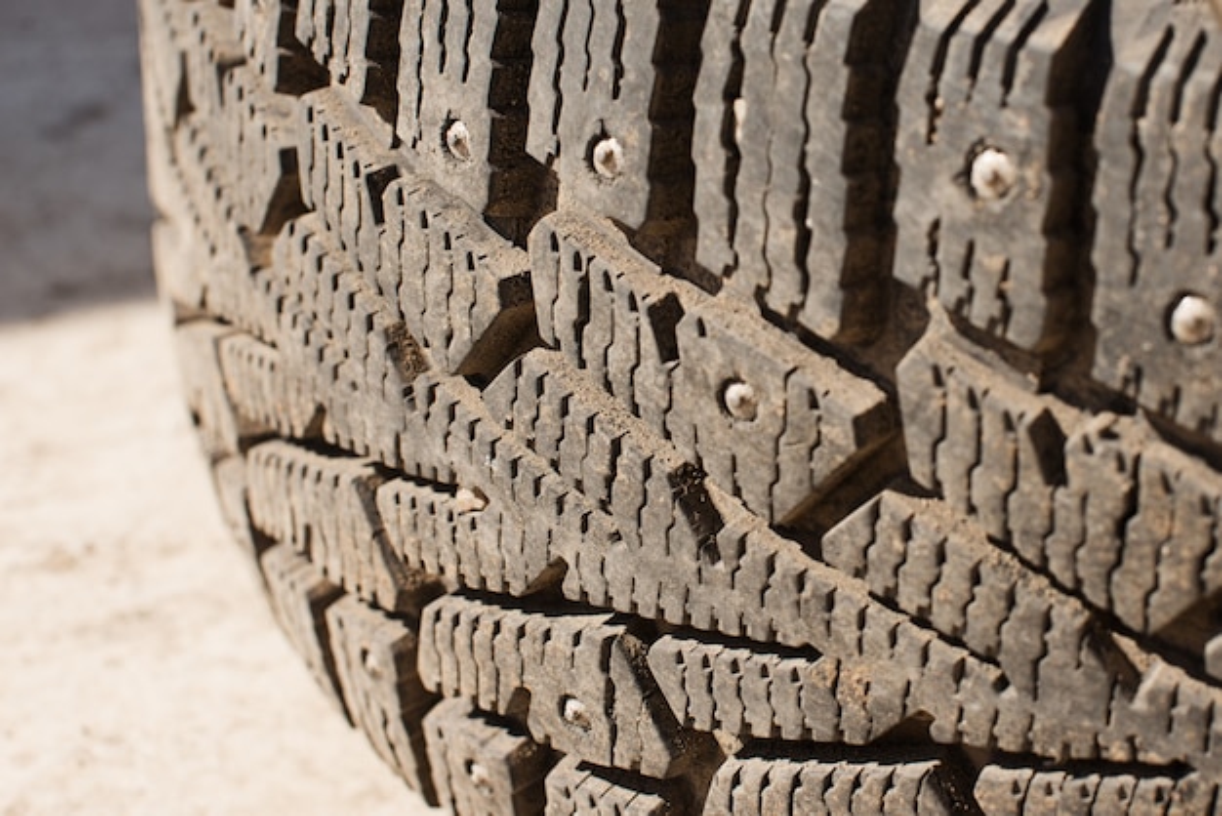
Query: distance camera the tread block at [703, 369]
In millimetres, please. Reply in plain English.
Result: Looking through the camera, the tread block at [703, 369] is about 347 mm away.
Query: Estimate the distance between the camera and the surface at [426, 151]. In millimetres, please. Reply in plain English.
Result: The surface at [426, 151] has a depth from the camera of 381 mm.
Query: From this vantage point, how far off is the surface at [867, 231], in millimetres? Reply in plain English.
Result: In camera coordinates, the surface at [867, 231] has a depth of 326 mm.
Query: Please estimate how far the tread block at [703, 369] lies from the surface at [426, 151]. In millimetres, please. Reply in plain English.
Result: Going straight from the tread block at [703, 369] to the surface at [426, 151] covers 61 mm.
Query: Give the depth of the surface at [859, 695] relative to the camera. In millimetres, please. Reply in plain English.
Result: The z-distance from the camera to the surface at [859, 695] is 353 mm.
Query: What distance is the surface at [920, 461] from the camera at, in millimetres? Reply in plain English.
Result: The surface at [920, 461] is at a depth of 331 mm.
